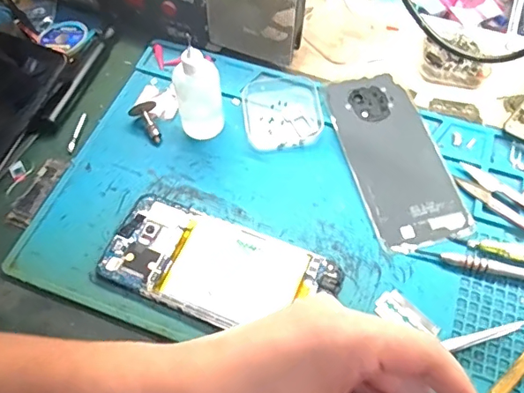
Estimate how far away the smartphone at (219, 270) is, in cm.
35.1
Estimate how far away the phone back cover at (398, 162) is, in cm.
40.2
